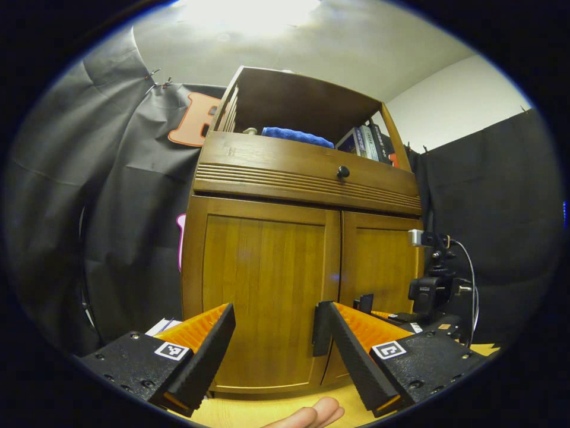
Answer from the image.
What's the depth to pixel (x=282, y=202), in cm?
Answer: 32.4
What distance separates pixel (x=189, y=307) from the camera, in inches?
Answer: 9.2
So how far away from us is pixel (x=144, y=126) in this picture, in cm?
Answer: 51.4
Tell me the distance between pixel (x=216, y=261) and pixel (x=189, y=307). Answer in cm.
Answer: 9.8
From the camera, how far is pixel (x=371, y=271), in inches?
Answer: 13.5
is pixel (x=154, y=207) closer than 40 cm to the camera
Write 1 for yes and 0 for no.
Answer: 0
